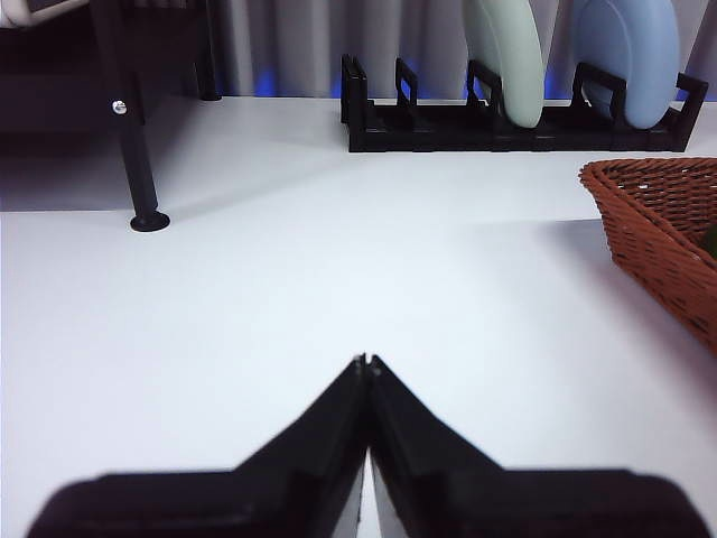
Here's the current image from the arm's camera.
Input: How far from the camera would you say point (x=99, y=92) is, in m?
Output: 0.333 m or so.
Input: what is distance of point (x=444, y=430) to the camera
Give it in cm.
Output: 9.0 cm from the camera.
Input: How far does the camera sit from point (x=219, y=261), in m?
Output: Looks like 0.361 m.
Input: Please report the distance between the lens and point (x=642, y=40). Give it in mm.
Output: It's about 513 mm away.
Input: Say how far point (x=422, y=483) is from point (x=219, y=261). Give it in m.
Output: ~0.317 m
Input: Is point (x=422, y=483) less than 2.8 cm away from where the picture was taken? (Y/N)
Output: N
